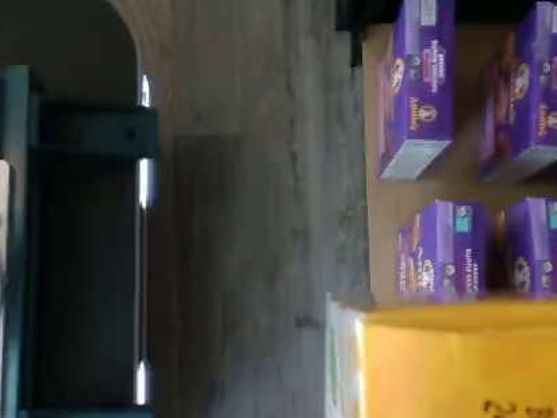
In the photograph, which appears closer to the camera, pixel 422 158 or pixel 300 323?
pixel 422 158

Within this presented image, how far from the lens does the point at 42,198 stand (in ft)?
2.18

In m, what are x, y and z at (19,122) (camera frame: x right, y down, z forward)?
(-0.195, -0.065, 0.617)

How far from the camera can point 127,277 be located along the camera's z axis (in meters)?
0.67

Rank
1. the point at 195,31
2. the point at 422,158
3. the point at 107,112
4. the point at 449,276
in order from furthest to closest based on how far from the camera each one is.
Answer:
the point at 195,31
the point at 422,158
the point at 449,276
the point at 107,112

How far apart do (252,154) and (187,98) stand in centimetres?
11.1

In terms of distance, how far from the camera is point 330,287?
1.01m

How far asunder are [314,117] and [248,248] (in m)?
0.19

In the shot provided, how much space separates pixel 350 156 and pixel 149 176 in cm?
38.2

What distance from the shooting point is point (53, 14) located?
0.70 metres

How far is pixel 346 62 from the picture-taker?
105.8 cm

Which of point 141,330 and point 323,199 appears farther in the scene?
point 323,199

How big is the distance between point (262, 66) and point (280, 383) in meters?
0.40

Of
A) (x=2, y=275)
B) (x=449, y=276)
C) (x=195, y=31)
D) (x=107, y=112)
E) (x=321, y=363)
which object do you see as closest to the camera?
(x=2, y=275)

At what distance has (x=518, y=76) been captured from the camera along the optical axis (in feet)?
2.65

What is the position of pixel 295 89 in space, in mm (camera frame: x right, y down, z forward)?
(22, -153, 1048)

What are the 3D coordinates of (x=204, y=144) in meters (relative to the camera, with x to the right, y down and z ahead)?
(-0.093, -0.082, 1.031)

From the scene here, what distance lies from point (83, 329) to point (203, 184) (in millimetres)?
391

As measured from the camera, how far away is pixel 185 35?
1055 millimetres

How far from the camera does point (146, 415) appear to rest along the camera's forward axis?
2.051ft

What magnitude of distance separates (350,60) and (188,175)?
0.26 meters

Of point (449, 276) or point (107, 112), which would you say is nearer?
point (107, 112)

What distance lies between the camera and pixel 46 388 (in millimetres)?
648
